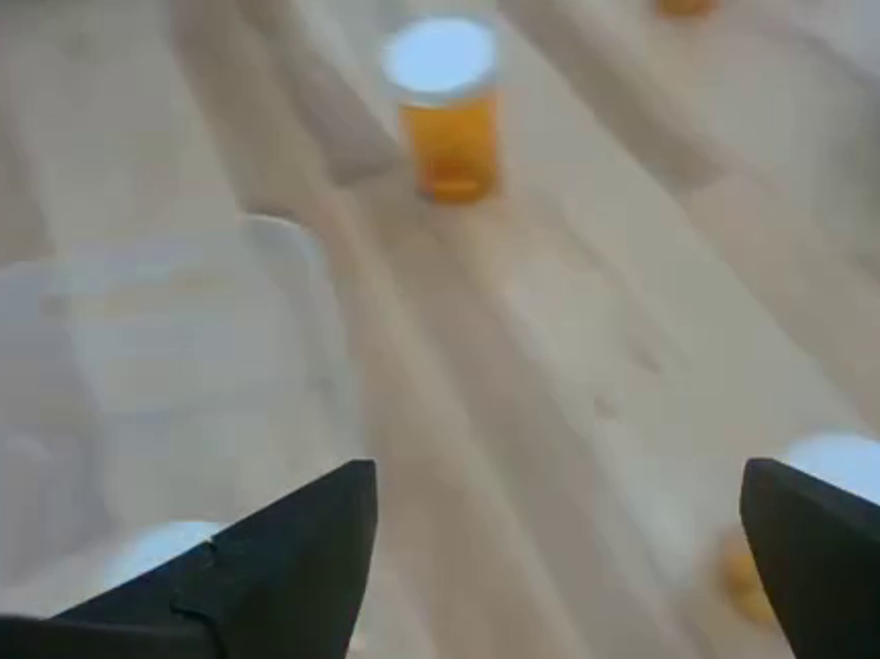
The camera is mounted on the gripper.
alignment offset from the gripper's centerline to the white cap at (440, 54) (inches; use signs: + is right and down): [-1.4, -3.2]
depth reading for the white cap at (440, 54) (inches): 10.1
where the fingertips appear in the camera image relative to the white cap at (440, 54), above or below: below
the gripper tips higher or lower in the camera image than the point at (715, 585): higher
